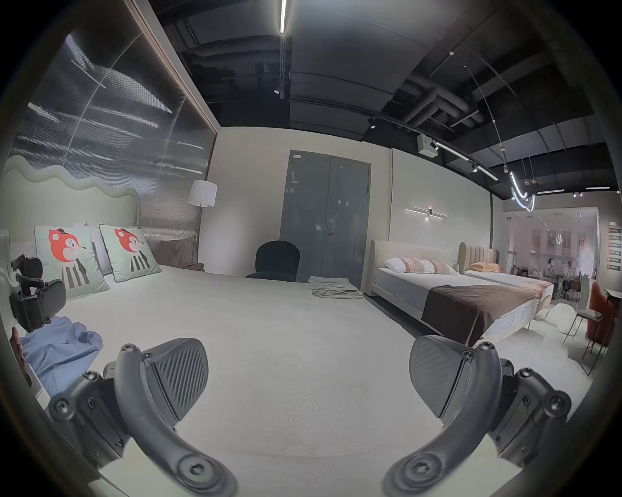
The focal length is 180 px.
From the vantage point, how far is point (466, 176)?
330.6cm

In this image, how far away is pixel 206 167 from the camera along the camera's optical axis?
2.58 meters

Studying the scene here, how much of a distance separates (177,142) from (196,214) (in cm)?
116.1

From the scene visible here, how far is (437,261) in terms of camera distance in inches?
114.63

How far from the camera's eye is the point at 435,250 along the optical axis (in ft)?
9.89

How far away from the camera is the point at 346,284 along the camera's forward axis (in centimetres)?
121.2

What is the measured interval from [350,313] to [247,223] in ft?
7.81

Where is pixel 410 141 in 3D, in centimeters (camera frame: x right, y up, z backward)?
(209.8, 227.0, -308.5)

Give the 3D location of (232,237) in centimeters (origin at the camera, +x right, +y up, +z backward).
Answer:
(-124.0, 18.1, -272.3)

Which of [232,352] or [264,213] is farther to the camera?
[264,213]

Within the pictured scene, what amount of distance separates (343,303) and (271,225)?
2.13m

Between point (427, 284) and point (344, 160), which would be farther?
point (344, 160)

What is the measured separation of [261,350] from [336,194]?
9.213 feet

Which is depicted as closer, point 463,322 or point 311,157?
point 463,322

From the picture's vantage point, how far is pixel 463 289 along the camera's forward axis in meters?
1.41

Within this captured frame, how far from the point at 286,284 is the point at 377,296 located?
2027 millimetres

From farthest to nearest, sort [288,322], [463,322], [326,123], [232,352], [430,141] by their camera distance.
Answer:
[430,141]
[326,123]
[463,322]
[288,322]
[232,352]

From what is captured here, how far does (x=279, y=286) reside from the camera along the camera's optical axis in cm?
119.4

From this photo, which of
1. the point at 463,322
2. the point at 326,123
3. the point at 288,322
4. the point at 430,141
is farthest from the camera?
the point at 430,141

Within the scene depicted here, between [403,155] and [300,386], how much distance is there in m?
3.92

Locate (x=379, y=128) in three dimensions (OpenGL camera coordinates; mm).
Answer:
(1359, 2385, -2974)

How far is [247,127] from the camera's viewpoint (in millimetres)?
2667

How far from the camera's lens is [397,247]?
9.537 ft
